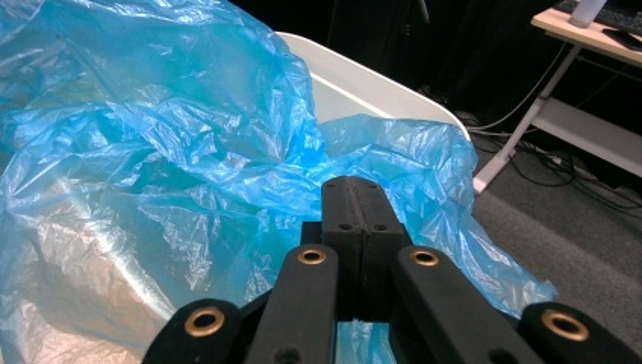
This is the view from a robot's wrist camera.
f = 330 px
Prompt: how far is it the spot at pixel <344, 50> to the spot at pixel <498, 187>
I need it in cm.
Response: 96.1

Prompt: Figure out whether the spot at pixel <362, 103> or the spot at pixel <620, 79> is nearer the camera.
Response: spot at pixel <362, 103>

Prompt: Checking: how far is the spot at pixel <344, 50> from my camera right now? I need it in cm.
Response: 143.9

